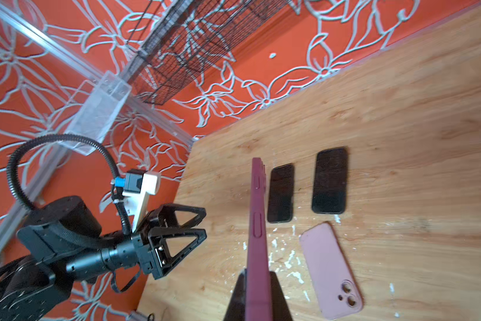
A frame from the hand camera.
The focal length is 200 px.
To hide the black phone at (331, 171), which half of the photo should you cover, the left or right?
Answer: right
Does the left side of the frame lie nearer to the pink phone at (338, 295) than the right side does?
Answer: no
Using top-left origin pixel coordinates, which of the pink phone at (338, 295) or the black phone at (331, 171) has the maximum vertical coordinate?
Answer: the pink phone
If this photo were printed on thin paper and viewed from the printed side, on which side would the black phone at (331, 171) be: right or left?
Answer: right
